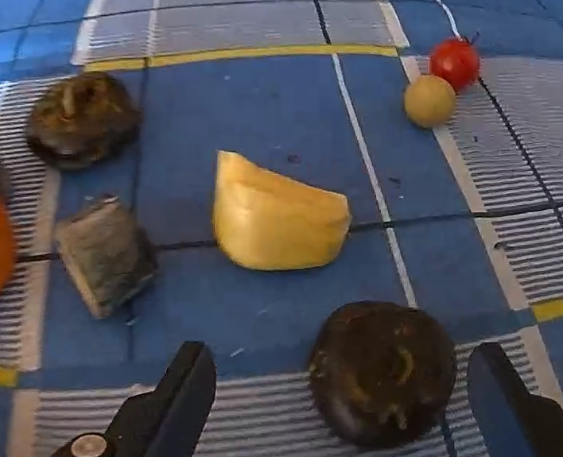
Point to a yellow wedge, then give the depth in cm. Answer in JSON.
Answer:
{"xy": [279, 223], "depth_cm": 15.4}

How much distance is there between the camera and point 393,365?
0.127 metres

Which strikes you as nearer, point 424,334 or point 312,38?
point 424,334

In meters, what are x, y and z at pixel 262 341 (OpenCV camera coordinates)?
(-0.007, 0.036, 0.154)

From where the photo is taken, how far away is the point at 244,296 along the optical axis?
0.164 m

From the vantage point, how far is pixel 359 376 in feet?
0.407

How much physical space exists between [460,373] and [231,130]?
13.4cm

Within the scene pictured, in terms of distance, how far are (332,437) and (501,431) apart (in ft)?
0.210

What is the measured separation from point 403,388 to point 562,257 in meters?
0.100

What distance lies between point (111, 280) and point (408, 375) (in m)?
0.090

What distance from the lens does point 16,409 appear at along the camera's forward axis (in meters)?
0.135

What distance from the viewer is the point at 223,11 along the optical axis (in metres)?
0.257

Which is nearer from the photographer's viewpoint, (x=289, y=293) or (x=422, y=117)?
(x=289, y=293)

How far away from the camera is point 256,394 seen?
14.4 centimetres

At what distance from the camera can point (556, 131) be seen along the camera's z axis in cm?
21.6

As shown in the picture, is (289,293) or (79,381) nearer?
(79,381)

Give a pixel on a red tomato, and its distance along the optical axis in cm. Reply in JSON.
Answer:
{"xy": [454, 63], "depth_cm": 21.6}

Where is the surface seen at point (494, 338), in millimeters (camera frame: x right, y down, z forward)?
(73, 39, 155)

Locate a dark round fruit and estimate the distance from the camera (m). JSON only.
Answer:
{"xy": [382, 396], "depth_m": 0.121}

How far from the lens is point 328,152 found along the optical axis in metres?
0.202

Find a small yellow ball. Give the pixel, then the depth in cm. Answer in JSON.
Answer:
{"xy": [430, 100], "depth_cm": 20.3}
